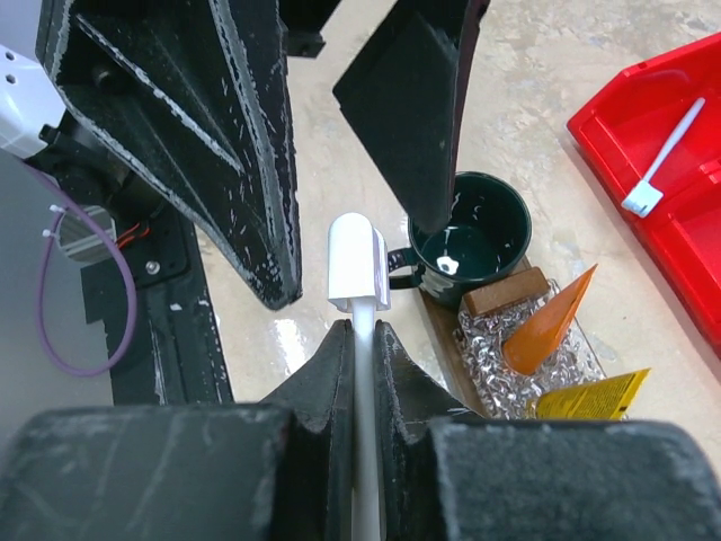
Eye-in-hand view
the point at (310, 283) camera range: 0.443 m
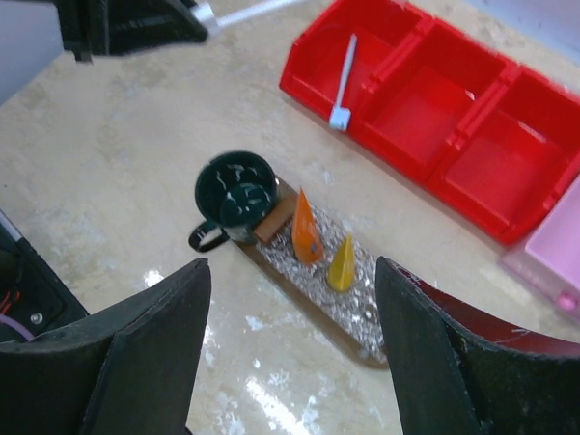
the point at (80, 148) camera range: 0.575 m
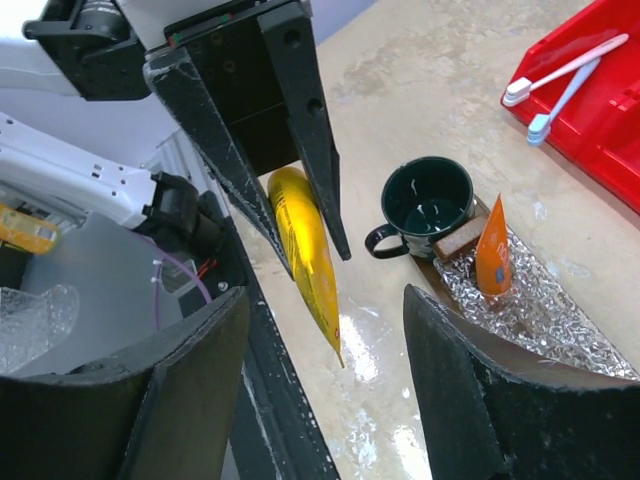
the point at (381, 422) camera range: 0.426 m
